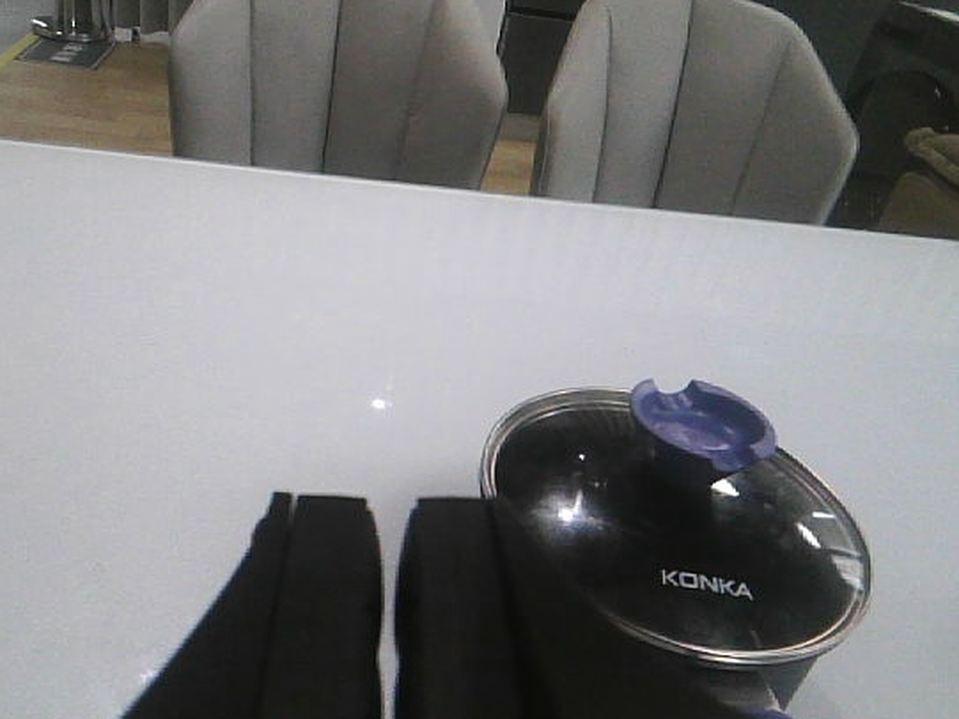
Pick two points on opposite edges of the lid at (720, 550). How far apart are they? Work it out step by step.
Actual span: about 17.1 cm
Edge pixels: (559, 391), (823, 651)
Span in the image = sqrt((823 - 559)^2 + (651 - 391)^2) = 371 px
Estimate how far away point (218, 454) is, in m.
0.514
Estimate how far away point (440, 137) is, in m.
1.312
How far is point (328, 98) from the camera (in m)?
1.356
